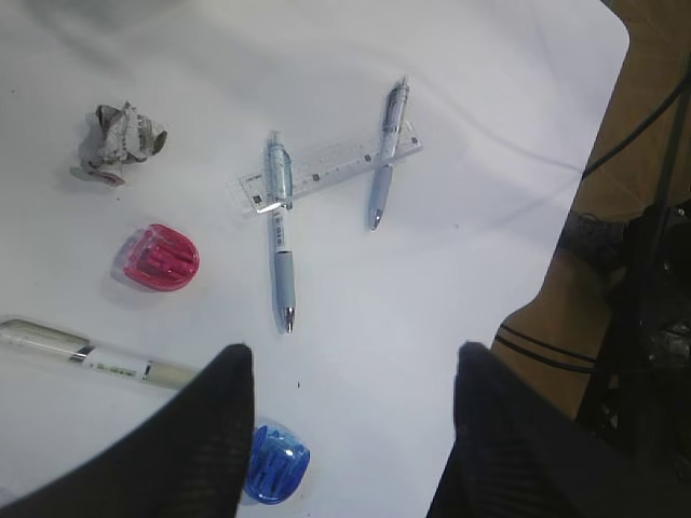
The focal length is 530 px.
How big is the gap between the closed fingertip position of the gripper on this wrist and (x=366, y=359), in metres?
0.26

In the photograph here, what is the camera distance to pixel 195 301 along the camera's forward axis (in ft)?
1.12

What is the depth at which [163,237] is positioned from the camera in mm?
328

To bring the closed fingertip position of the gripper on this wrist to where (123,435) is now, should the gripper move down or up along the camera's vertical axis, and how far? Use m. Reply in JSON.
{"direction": "down", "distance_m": 0.078}

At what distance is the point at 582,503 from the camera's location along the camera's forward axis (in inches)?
2.47

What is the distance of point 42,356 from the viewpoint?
0.30 meters

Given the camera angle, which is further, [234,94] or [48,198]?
[234,94]

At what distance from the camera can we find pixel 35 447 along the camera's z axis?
0.939 feet

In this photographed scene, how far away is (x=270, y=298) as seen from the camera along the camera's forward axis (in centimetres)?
36.2

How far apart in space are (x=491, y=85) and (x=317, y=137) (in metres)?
0.20

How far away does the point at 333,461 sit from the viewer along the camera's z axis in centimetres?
34.9

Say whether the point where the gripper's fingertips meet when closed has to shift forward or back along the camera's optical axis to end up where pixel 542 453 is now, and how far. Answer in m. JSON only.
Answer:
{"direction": "back", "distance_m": 0.045}

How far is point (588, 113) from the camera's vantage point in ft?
1.83

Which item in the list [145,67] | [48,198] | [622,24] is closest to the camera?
[48,198]

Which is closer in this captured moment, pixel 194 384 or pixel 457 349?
pixel 194 384

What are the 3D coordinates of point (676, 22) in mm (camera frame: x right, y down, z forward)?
(1328, -886, 2154)

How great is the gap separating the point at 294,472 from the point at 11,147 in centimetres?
25.9

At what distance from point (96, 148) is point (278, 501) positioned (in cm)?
24.5

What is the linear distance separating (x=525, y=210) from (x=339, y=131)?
0.617ft

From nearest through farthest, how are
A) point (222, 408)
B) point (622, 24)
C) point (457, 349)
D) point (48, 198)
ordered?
point (222, 408) → point (48, 198) → point (457, 349) → point (622, 24)

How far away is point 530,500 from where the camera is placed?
0.257ft

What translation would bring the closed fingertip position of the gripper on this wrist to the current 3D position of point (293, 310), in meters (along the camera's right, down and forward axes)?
(-0.039, 0.015, 0.238)

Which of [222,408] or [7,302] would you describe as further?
[7,302]

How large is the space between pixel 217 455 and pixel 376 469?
29.7 centimetres

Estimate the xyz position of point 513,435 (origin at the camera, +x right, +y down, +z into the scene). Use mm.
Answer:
(27, 31, 86)

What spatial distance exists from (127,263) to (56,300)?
0.04 m

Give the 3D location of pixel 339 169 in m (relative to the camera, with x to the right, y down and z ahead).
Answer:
(-0.006, -0.055, 0.406)
